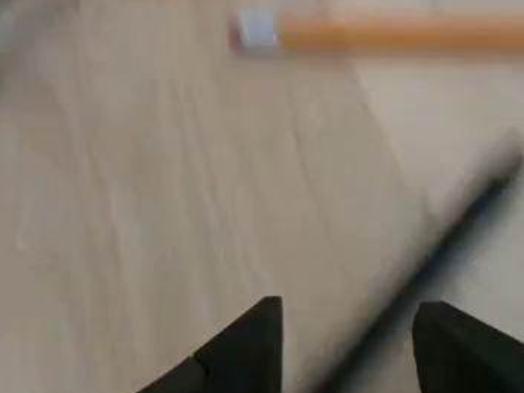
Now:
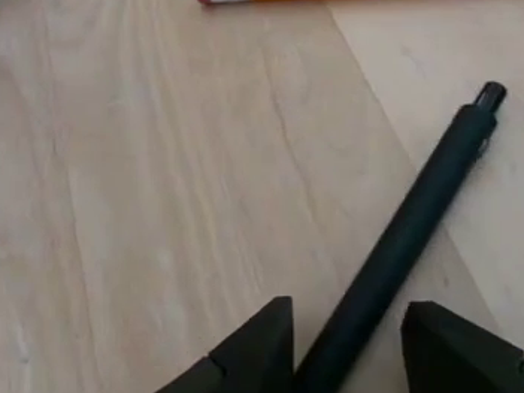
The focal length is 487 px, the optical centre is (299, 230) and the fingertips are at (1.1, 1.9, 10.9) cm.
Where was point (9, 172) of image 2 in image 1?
[53, 186]
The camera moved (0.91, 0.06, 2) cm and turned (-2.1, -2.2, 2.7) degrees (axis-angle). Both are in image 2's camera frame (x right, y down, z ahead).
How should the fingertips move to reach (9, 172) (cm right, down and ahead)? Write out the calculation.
Match in image 1: (53, 186)
Lens distortion: small
Corrected for the turn = (53, 186) rotated by (2.1, 2.2, -2.7) degrees = (73, 180)
Shift in x = 73 - 9 = 64 px
Pixels from centre = 73 - 299 = -226 px
Depth = (focal length * move right - pixels from centre * move ahead) / shift = (487 * 0.91 - (-226) * 2) / 64 = (443.17 - (-452)) / 64 = 895.17 / 64 = 14.0 cm
Right of the camera = (x - centre x) * depth / focal length = (9 - 299) * 14.0 / 487 = -8.3 cm
Down from the camera = (y - centre y) * depth / focal length = (172 - 230) * 14.0 / 487 = -1.7 cm
From the fingertips = (right, down, depth) - fingertips = (-8.3, -1.7, 14.0) - (1.1, 1.9, 10.9) = (-9.4, -3.6, 3.1) cm
Would the fingertips close on that exact spot? no
